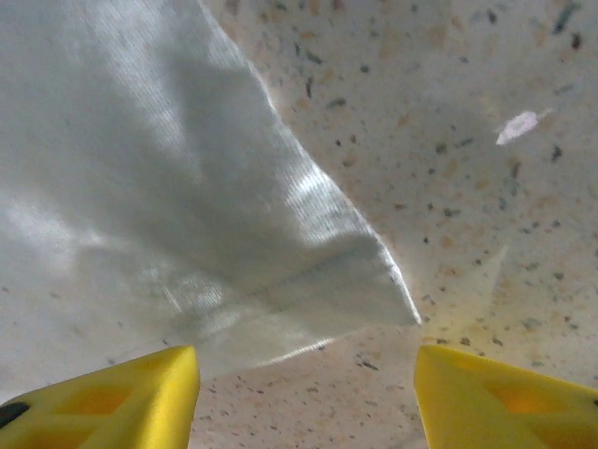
Which has the larger distance to the camera, the spot at pixel x=312, y=272 or the spot at pixel x=237, y=17? -> The spot at pixel x=312, y=272
How far is the spot at pixel x=499, y=241 away from the white shirt near x=140, y=186? -> ~7.8 cm
depth from camera for the white shirt near x=140, y=186 -> ~8.0 cm
What's the depth to the spot at pixel x=499, y=241? -> ~7.6 cm
What's the range from the camera to the speckled table near x=467, y=186? -> ~7.1 cm
How much further from the camera does the spot at pixel x=261, y=375 appear to be than the spot at pixel x=198, y=43? -> ~5.0 cm
The spot at pixel x=563, y=166 vs the spot at pixel x=277, y=269, which is nearer the lens? -> The spot at pixel x=563, y=166
